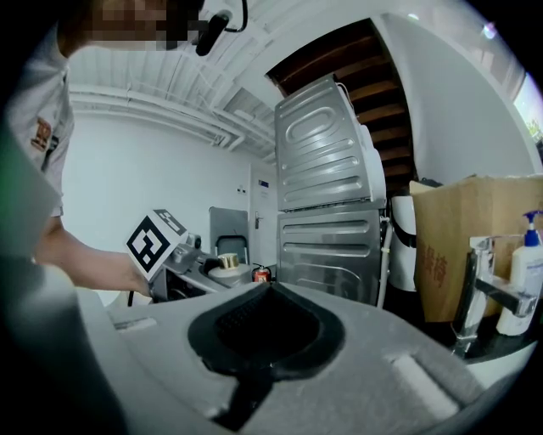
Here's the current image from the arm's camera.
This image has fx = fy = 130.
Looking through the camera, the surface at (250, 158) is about 2.6 m away.
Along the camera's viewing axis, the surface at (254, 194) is 2.6 m out.
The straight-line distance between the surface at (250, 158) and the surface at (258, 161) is 0.2 m.
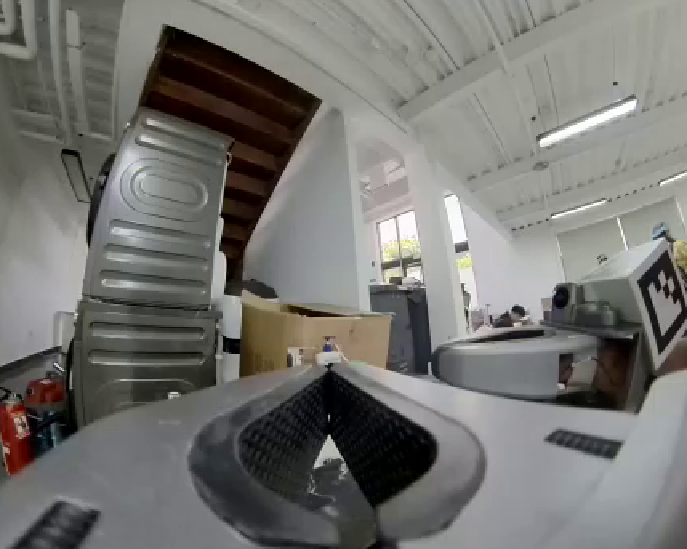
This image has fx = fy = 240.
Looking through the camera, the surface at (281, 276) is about 2.0 m away.
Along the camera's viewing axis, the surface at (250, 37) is 1.0 m out.
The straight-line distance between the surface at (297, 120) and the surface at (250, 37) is 0.8 m.
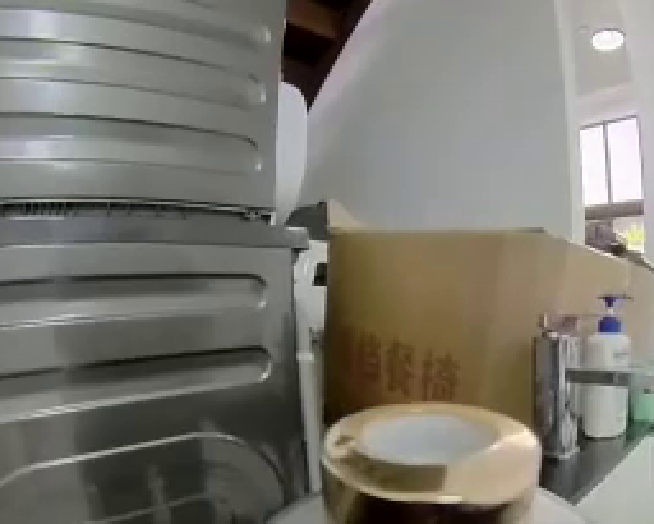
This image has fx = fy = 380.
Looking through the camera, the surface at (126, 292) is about 0.4 m away.
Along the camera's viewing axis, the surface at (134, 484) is 0.4 m out.
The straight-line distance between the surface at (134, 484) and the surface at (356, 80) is 1.9 m.
